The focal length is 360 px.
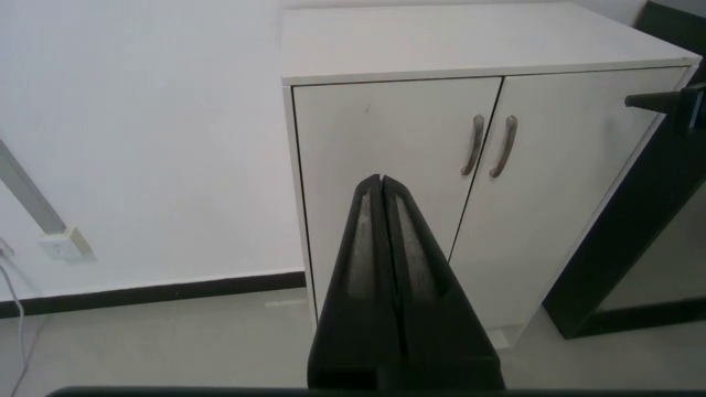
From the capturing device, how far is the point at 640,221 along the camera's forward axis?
65.7 centimetres

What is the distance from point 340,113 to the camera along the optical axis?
0.384 meters

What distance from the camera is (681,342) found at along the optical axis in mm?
917

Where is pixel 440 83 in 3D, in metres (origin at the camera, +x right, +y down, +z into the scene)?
(0.097, -0.127, 0.383)

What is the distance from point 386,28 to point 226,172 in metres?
0.427

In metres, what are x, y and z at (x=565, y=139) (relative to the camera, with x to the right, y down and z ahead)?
(0.281, -0.082, 0.467)

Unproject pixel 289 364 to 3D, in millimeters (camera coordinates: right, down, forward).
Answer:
(-144, 387, 864)

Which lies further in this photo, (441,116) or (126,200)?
(126,200)

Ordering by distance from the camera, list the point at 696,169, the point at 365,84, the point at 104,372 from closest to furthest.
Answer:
1. the point at 365,84
2. the point at 696,169
3. the point at 104,372

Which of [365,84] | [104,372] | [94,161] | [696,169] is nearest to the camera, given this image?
[365,84]

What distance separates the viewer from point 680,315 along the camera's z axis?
936 mm

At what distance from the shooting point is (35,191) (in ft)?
2.312

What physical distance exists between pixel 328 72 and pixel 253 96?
0.319m

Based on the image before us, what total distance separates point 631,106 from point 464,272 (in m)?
0.344

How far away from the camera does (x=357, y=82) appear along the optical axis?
1.201 ft

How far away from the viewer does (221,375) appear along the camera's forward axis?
844 millimetres

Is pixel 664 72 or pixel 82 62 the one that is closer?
pixel 664 72

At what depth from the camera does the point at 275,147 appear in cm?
70.6

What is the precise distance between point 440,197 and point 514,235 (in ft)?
0.586

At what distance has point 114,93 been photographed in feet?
1.996

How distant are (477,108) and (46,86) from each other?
670mm

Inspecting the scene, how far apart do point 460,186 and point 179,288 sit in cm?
77.4

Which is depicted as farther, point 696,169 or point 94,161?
point 94,161
